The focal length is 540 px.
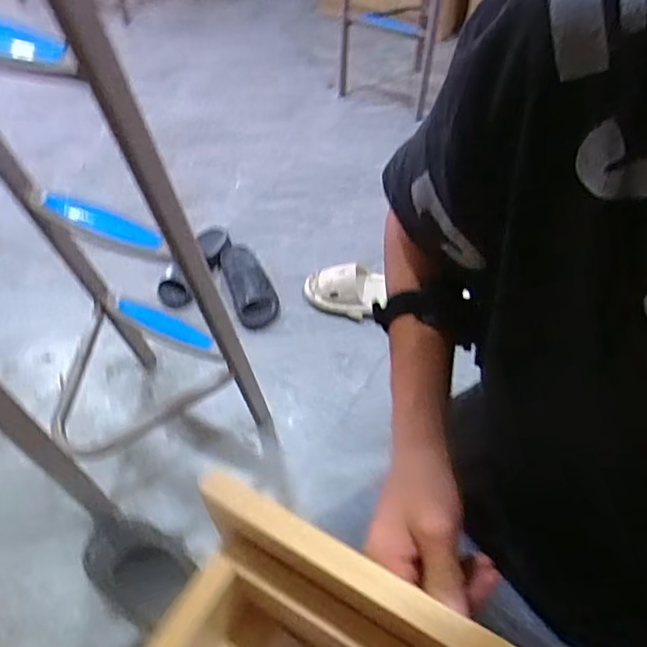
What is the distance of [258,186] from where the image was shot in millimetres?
1579

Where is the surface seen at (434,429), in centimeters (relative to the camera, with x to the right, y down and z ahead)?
(7.7, 7.3, 37.2)

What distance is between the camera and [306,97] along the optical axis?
181.0cm

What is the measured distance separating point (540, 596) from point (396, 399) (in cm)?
20.2

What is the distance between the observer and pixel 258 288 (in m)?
1.28

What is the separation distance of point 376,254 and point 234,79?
1.02m

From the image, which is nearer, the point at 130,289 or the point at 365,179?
the point at 130,289

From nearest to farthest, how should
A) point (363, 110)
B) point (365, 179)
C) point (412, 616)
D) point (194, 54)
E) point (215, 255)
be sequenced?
point (412, 616) → point (215, 255) → point (365, 179) → point (363, 110) → point (194, 54)

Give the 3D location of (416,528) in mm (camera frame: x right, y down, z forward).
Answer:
(59, 130, 343)

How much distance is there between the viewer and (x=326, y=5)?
81.40 inches

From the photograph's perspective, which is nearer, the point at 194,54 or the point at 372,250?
the point at 372,250

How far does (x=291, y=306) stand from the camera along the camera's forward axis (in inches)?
50.99

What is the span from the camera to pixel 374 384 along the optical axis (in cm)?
119.2

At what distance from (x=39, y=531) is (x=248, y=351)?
0.53 meters

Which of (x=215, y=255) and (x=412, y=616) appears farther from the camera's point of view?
(x=215, y=255)

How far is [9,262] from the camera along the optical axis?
4.679 ft

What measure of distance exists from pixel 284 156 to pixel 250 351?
720 mm

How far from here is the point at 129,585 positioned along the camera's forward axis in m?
0.87

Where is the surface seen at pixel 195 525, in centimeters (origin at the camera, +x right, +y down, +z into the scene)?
(-23.8, 37.6, 100.4)

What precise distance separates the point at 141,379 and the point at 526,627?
96.3cm

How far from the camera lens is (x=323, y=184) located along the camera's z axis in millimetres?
1552

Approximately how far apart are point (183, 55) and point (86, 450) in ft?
5.46

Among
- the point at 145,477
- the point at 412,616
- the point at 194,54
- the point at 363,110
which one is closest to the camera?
the point at 412,616
